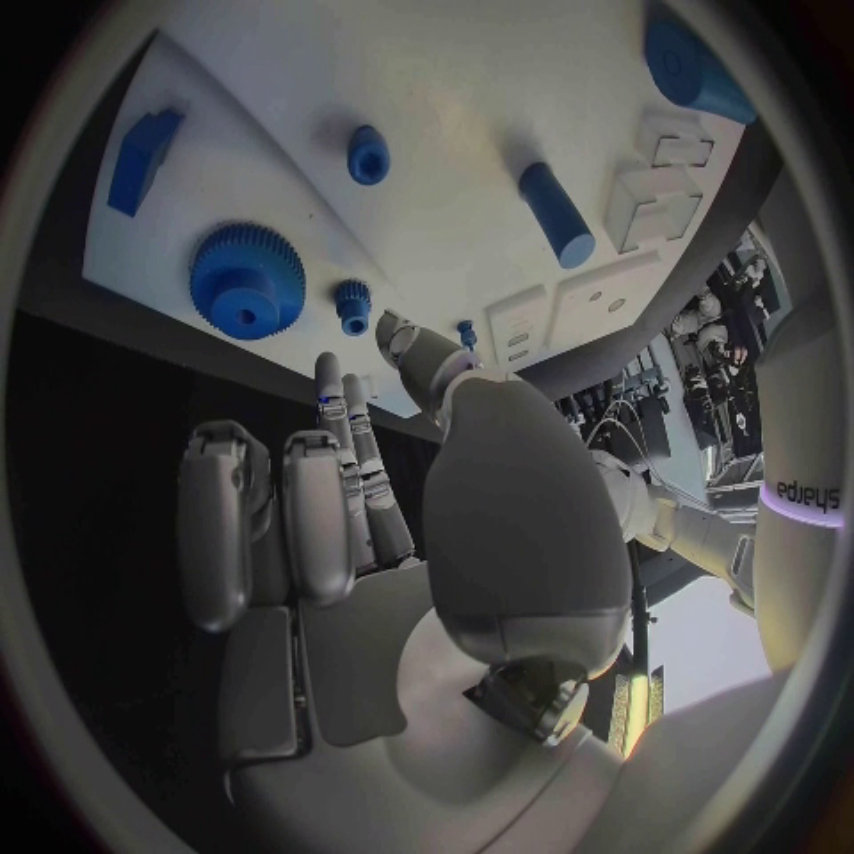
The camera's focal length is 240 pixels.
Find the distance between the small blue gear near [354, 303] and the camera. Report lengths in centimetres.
12.3 centimetres
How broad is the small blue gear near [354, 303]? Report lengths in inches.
0.7 inches
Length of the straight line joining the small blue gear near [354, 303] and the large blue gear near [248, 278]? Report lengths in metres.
0.057 metres
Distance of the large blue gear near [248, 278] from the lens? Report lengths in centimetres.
8.3 centimetres
